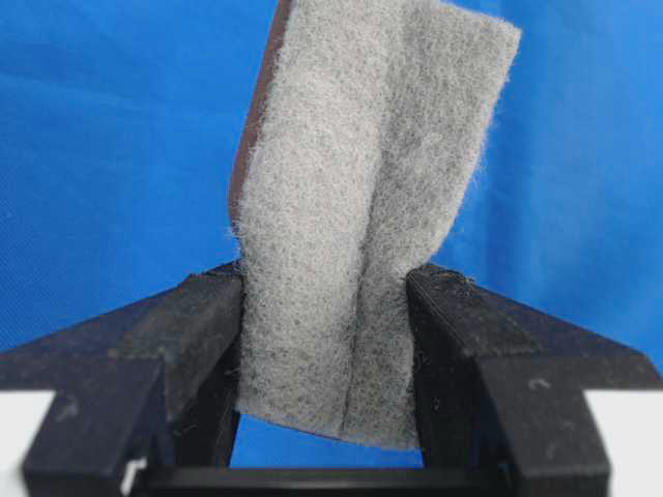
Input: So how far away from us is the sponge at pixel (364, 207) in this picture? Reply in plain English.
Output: The sponge at pixel (364, 207) sits 13.9 cm from the camera.
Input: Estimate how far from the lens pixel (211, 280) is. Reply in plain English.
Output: Judging by eye, pixel (211, 280) is 13.4 cm from the camera.
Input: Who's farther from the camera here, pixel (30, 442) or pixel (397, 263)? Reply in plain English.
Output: For pixel (30, 442) versus pixel (397, 263), the deeper object is pixel (397, 263).
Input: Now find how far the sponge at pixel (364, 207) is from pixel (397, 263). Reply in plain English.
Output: Pixel (397, 263) and the sponge at pixel (364, 207) are 1.4 cm apart.
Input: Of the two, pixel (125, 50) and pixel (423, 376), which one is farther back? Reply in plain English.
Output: Comparing pixel (125, 50) with pixel (423, 376), the object at greater depth is pixel (125, 50).
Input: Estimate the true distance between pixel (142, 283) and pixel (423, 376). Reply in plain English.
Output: Straight-line distance, pixel (142, 283) to pixel (423, 376): 16.0 cm.
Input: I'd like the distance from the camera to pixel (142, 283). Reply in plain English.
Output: The depth of pixel (142, 283) is 26.6 cm.
